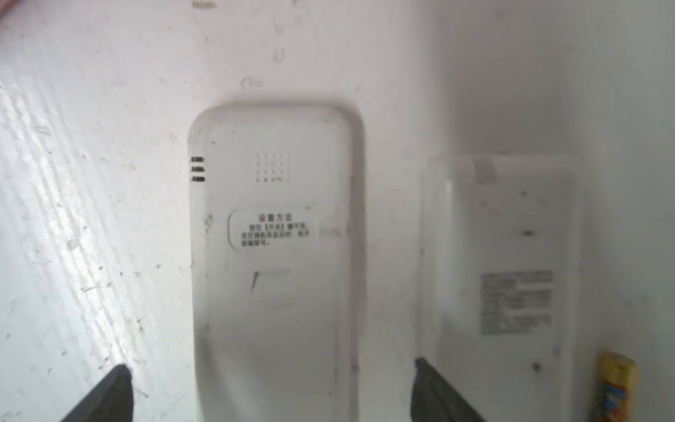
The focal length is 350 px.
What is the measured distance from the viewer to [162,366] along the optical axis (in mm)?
127

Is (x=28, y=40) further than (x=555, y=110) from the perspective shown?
No

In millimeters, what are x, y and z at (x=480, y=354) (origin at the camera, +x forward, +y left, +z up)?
(136, -47, -46)

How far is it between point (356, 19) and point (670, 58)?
0.12 metres

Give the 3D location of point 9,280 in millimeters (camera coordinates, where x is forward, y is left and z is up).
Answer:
(106, 114, -23)

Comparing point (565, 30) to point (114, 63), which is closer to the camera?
point (114, 63)

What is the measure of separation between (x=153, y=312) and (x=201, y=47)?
3.54 inches

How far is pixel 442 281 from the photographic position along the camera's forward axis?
0.13 meters

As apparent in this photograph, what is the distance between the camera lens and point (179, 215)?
0.386 feet

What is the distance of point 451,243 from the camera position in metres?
0.13

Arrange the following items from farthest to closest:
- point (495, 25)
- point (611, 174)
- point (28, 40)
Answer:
point (611, 174), point (495, 25), point (28, 40)

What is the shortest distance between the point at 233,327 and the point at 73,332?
6.0 centimetres

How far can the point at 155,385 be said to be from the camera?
12.7 centimetres

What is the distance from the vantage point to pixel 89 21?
9.7cm

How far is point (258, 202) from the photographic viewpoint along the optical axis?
0.11 m

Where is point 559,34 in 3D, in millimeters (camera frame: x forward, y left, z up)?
(141, -79, 61)

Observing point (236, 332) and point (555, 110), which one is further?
point (555, 110)

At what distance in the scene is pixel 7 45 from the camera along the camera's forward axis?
92 millimetres

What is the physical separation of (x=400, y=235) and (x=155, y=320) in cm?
9.6

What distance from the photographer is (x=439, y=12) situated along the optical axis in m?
0.13

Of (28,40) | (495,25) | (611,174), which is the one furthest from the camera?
(611,174)

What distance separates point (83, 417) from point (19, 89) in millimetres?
96

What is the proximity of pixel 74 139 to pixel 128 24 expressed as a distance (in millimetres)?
40
